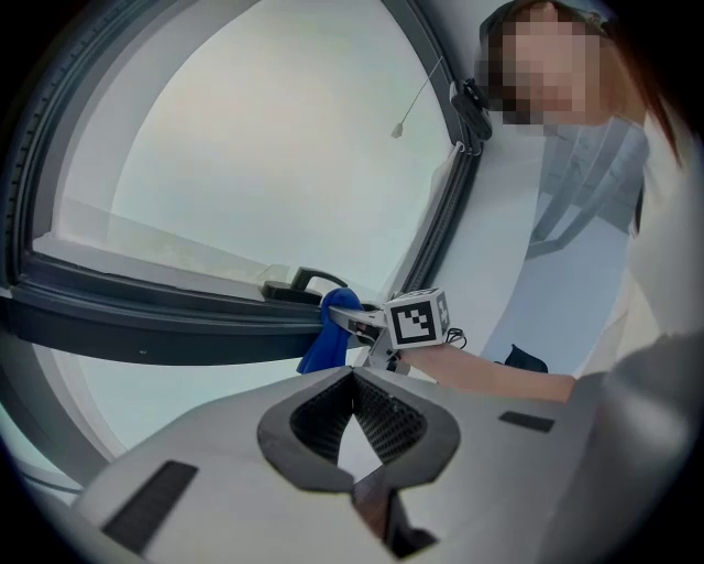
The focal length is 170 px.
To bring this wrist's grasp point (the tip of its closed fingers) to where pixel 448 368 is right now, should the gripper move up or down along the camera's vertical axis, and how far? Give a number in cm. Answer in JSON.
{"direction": "down", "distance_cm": 6.1}

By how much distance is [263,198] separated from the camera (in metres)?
0.208

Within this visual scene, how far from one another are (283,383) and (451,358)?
0.209 m

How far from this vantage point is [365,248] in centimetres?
40.5

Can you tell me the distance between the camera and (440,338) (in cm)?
18.5

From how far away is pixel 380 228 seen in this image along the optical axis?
0.407m

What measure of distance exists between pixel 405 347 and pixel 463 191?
65.0cm

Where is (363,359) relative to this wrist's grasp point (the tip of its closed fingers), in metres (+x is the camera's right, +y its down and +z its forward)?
(0.040, 0.249, 0.509)

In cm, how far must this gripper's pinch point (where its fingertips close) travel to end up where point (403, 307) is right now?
11.0

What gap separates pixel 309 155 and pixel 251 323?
0.263 meters

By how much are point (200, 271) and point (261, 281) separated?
9.5cm

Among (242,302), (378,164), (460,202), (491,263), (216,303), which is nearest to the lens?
(216,303)

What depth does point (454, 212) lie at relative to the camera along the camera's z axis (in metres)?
0.529

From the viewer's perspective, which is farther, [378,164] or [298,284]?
[378,164]

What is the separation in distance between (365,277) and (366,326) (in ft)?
0.738

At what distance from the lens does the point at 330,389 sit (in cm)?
7.8

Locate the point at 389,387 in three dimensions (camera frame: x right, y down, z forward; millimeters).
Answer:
(20, 54, 76)

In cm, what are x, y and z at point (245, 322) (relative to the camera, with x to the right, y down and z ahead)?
(-13.7, 5.1, 19.2)

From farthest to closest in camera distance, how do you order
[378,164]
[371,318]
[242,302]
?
1. [378,164]
2. [371,318]
3. [242,302]

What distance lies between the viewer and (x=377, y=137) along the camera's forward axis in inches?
11.04

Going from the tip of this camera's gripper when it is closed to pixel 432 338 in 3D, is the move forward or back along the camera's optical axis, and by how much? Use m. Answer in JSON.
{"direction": "forward", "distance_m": 0.078}

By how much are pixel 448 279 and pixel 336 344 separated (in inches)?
17.89

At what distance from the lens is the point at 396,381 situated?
0.272ft

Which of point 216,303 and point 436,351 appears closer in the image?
point 216,303

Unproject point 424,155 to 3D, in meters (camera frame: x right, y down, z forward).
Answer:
(0.218, -0.383, 0.404)

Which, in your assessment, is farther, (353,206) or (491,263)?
(491,263)

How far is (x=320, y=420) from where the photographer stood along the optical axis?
7.0cm
